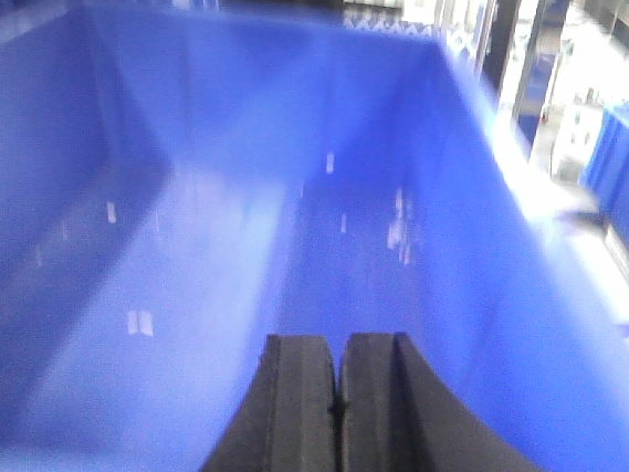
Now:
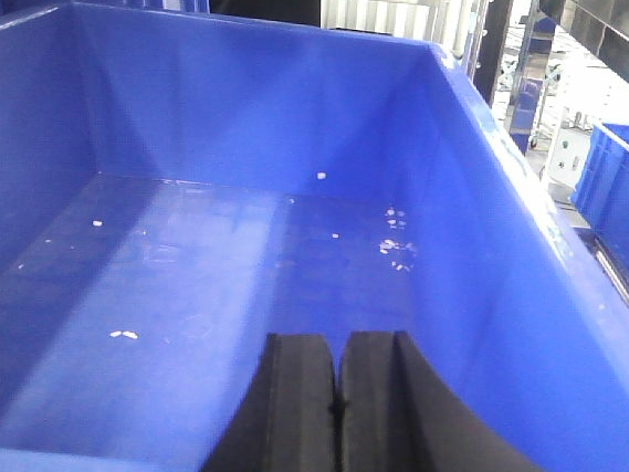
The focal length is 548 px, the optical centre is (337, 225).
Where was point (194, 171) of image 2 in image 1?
[204, 163]
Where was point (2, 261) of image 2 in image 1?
[21, 256]
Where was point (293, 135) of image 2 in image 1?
[302, 127]
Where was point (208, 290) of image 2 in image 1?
[219, 284]
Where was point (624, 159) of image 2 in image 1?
out of view
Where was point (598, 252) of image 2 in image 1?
[607, 234]
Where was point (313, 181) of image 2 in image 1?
[322, 172]
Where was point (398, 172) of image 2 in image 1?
[406, 164]
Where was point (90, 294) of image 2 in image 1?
[105, 289]
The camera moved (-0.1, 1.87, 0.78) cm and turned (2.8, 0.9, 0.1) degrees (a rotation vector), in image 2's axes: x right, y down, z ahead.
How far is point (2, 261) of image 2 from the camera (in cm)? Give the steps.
Same point in image 1: (21, 256)
Lens distortion: small
Without the rotation = (21, 256) rotated by (-2.8, -0.9, -0.1) degrees = (8, 284)
Shift in y = 284 - 261 = 23 px
Pixels from centre = 284 - 225 = 59 px
Depth = (focal length × move down - pixels from centre × move ahead) / shift = (548 × 1.87 - 59 × 0.78) / 23 = (1024.76 - 46.02) / 23 = 978.74 / 23 = 42.6 cm
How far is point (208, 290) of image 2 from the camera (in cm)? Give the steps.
Same point in image 1: (219, 284)
Lens distortion: small
Without the rotation = (219, 284) rotated by (-2.8, -0.9, -0.1) degrees = (209, 312)
Shift in y = 312 - 290 = 22 px
Pixels from centre = 312 - 225 = 87 px
Depth = (focal length × move down - pixels from centre × move ahead) / shift = (548 × 1.87 - 87 × 0.78) / 22 = (1024.76 - 67.86) / 22 = 956.9 / 22 = 43.5 cm
